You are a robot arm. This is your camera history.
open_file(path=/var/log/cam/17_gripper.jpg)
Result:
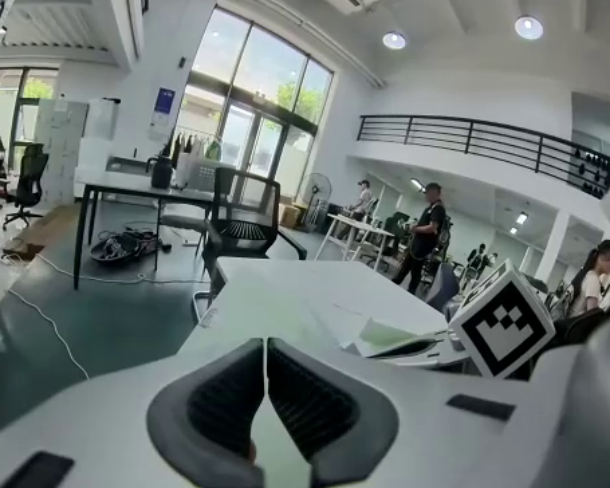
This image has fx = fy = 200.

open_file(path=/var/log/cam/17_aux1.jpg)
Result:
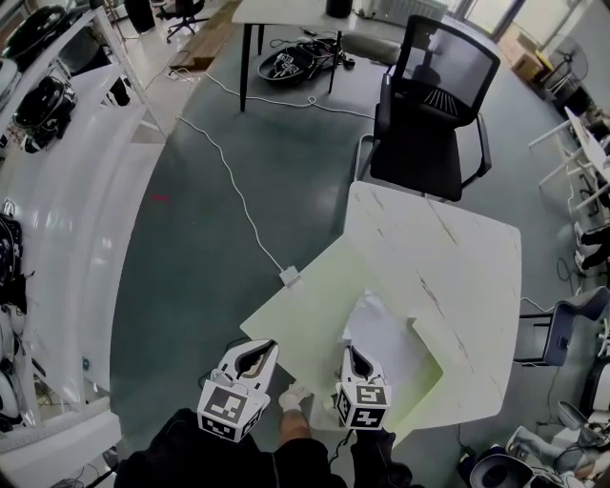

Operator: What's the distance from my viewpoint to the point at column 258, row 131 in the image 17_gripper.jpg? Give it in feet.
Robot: I'd estimate 14.8 feet.
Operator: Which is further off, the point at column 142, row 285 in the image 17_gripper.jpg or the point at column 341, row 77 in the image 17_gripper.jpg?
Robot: Probably the point at column 341, row 77 in the image 17_gripper.jpg.
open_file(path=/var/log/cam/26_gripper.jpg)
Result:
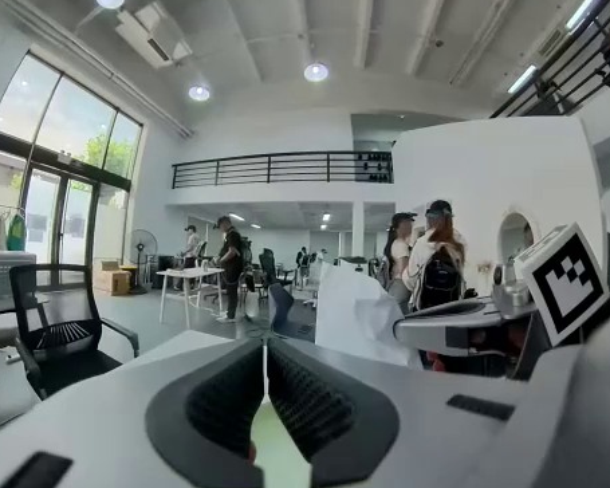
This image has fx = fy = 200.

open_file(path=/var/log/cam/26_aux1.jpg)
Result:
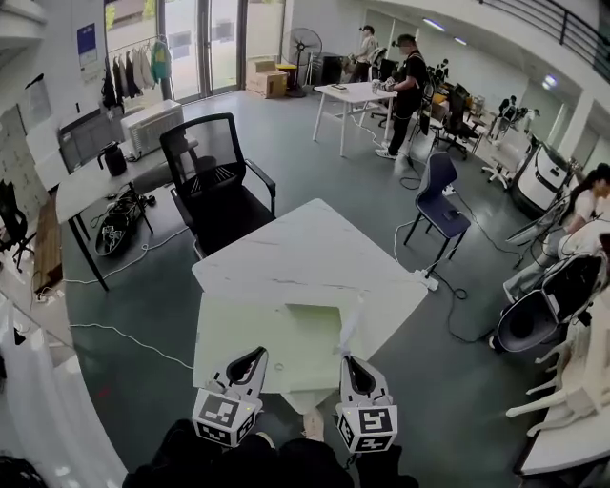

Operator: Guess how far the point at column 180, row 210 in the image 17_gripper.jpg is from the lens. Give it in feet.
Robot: Depth: 10.6 feet.
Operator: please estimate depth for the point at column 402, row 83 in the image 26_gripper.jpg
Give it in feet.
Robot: 16.5 feet.
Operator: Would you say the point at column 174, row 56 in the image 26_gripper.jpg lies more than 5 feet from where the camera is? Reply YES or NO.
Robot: YES
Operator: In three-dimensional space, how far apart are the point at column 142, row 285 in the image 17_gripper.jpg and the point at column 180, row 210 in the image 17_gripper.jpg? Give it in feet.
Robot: Approximately 7.8 feet.
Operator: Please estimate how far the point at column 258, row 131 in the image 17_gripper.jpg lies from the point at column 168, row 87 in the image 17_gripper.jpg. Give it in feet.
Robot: Looks like 7.5 feet.
